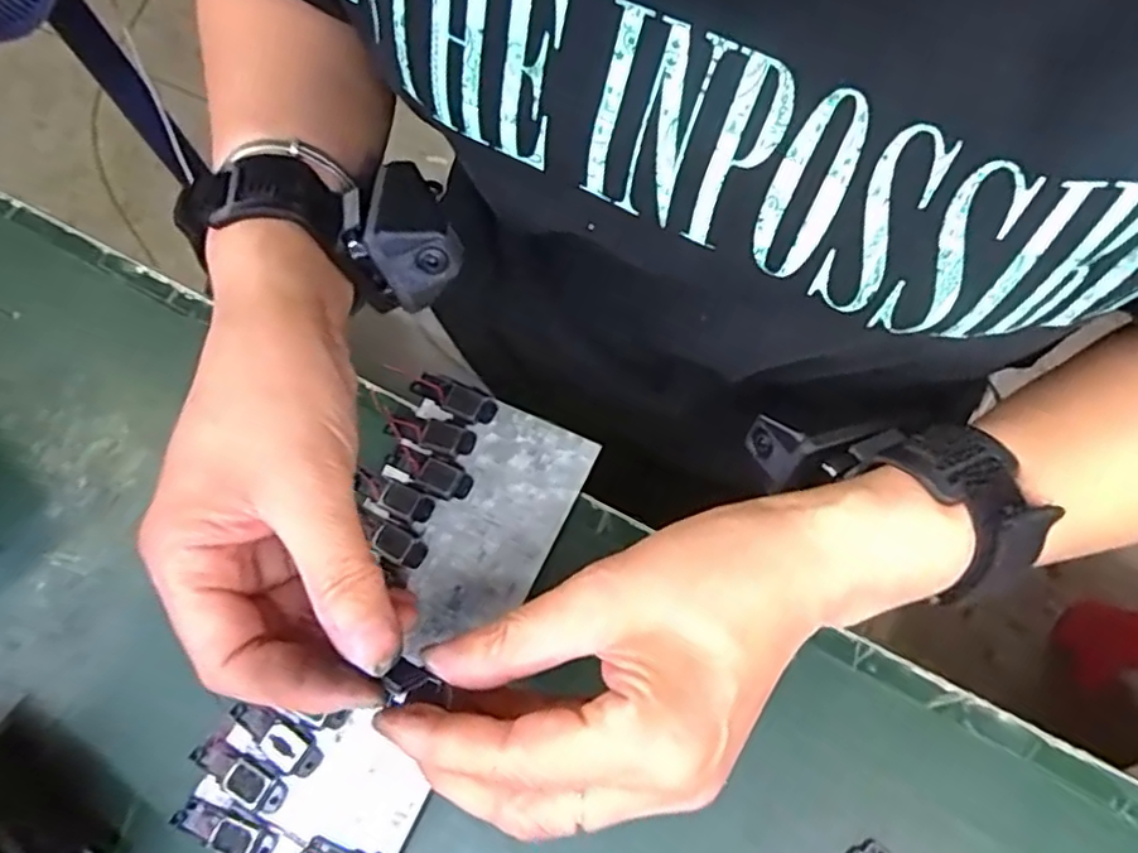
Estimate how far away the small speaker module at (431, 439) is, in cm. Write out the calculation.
Endpoints: (386, 424), (474, 446)
True span ≈ 3.9 cm
Span in the image = √((474 − 386)² + (446 − 424)²) = 91 px
Focal length ≈ 750 px
Depth = focal length × true span ÷ span in the image = 750 × 3.9 ÷ 91 = 32.1 cm
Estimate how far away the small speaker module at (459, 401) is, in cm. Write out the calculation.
Endpoints: (412, 382), (494, 416)
True span ≈ 3.9 cm
Span in the image = √((494 − 412)² + (416 − 382)²) = 89 px
Depth = focal length × true span ÷ span in the image = 750 × 3.9 ÷ 89 = 32.9 cm
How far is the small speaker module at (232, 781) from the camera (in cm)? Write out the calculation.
Endpoints: (198, 747), (278, 809)
True span ≈ 3.8 cm
Span in the image = √((278 − 198)² + (809 − 747)²) = 101 px
Depth = focal length × true span ÷ span in the image = 750 × 3.8 ÷ 101 = 28.2 cm
